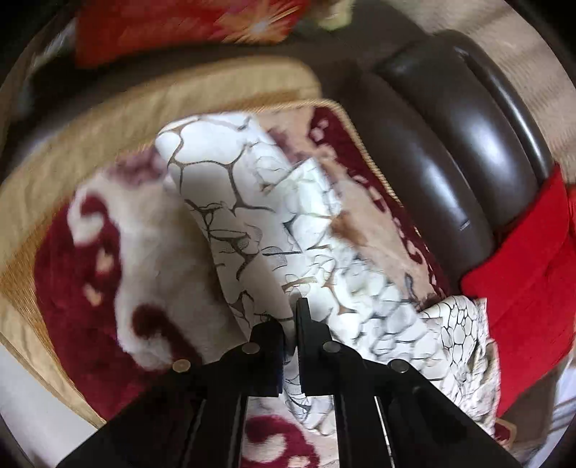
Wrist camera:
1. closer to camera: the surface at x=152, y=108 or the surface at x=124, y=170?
the surface at x=124, y=170
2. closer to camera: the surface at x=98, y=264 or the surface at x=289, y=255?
the surface at x=98, y=264
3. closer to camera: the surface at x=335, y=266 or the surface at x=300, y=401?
the surface at x=300, y=401
